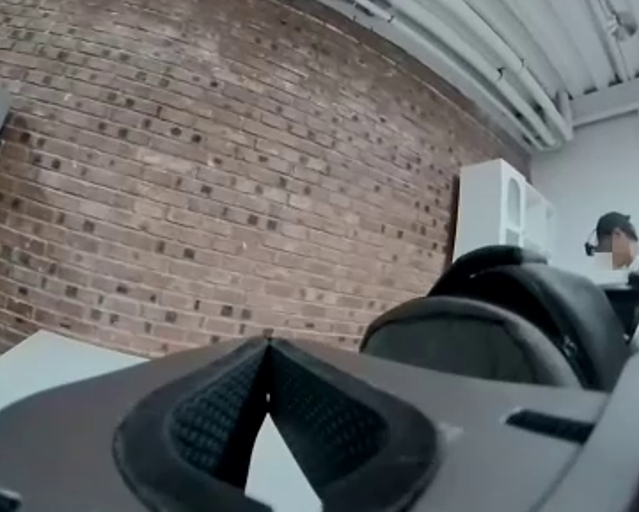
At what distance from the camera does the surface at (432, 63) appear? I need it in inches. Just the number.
56.2

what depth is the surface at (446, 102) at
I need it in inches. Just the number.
59.9

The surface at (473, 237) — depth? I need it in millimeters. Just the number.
1384

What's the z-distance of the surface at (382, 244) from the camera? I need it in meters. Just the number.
1.282

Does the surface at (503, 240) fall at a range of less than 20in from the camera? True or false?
False.

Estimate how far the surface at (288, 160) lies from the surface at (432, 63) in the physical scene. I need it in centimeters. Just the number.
126.6

